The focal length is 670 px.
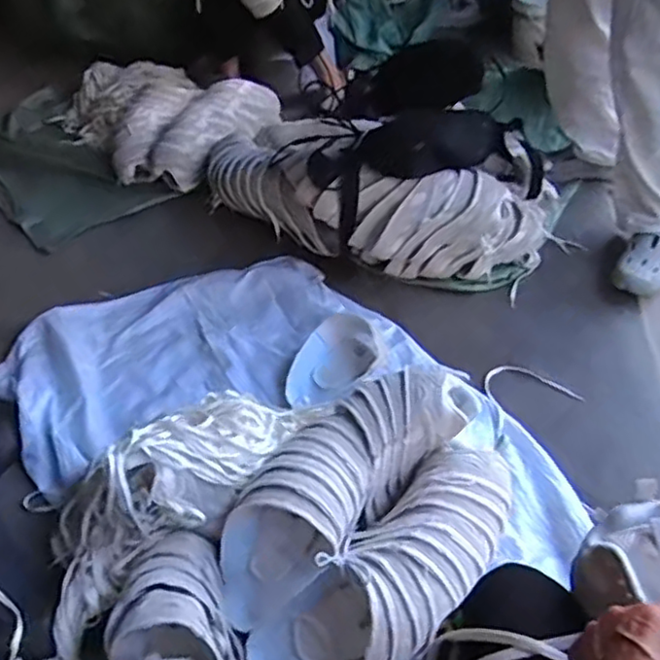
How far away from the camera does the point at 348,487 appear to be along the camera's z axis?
0.972 m

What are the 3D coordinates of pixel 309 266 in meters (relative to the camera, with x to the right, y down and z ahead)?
(-0.047, -0.145, 1.562)

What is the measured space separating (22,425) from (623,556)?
1140 mm

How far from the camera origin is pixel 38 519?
1200mm

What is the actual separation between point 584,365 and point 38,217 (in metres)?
1.426

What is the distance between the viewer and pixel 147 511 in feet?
3.252

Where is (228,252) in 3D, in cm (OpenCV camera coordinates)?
(-24.7, -18.9, 165.1)

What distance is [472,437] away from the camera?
1.225 m

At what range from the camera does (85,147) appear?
1.999 metres

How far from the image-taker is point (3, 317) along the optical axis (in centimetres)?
160.0

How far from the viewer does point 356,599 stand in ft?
3.003

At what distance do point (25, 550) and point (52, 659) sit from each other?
0.165 meters

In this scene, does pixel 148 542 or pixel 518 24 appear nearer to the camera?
pixel 148 542

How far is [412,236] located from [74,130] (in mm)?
1283

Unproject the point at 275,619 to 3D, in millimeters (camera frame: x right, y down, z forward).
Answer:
(-78, 414, 938)

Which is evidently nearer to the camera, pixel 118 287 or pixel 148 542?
pixel 148 542

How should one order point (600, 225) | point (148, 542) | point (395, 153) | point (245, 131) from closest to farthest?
point (148, 542) → point (395, 153) → point (600, 225) → point (245, 131)

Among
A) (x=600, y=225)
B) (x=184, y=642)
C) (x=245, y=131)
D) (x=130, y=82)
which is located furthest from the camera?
(x=130, y=82)

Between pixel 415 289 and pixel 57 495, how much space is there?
2.757ft

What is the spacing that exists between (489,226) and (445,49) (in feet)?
1.130

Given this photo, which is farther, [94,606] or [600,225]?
[600,225]

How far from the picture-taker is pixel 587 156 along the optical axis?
1536 millimetres

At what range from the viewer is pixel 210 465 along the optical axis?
3.252 feet
